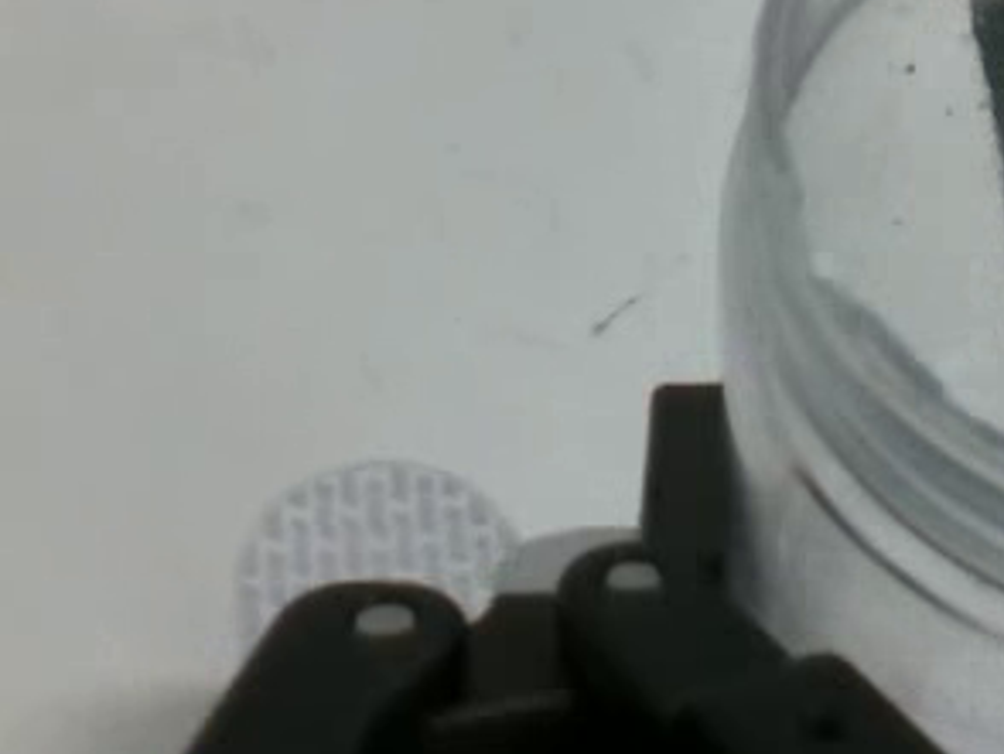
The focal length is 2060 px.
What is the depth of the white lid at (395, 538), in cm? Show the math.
Real size ≈ 5.9 cm
Edge pixels: (242, 563), (508, 520)
Size in pixels = √((508 - 242)² + (563 - 520)²) = 269 px
Distance from the camera = focal length × real size / size in pixels = 2060 × 5.9 / 269 = 45.2 cm
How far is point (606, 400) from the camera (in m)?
0.66
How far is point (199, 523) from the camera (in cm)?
60.4
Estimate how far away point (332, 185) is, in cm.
70.6
